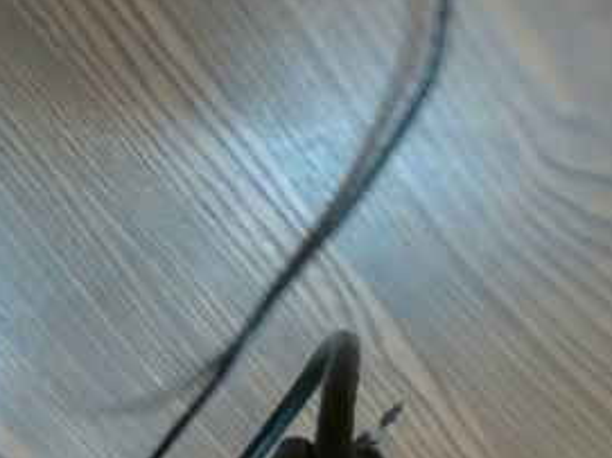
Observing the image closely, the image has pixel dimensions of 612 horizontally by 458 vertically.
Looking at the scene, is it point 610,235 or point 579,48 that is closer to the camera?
point 579,48

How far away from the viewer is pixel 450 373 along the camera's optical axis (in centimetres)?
34.7

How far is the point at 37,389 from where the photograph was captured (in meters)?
0.318

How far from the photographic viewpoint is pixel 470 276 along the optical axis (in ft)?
1.095

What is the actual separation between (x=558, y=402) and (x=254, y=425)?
0.152 metres

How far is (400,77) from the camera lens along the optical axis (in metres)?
0.302

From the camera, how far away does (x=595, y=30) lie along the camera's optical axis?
30.9cm

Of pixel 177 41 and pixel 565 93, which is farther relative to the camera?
pixel 565 93

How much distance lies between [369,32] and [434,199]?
77 millimetres

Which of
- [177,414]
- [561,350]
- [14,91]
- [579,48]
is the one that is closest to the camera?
[14,91]

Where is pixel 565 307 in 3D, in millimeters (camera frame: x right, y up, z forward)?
(125, -38, 346)

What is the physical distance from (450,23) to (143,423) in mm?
218

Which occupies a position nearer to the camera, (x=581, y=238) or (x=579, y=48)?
(x=579, y=48)

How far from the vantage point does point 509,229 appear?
0.330m

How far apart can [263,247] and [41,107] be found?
4.07 inches

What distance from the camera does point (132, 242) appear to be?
30.6 cm

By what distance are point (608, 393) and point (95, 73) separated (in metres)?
0.286

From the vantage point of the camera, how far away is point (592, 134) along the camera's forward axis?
1.058 feet

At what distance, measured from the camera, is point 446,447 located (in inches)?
14.12

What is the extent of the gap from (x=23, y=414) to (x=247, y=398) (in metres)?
0.096

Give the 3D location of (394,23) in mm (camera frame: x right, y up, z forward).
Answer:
(36, 83, 296)

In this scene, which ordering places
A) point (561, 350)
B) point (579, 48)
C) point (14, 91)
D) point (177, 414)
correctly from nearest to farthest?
point (14, 91)
point (579, 48)
point (177, 414)
point (561, 350)

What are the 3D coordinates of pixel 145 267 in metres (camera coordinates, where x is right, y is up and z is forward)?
(-0.066, -0.016, 0.309)
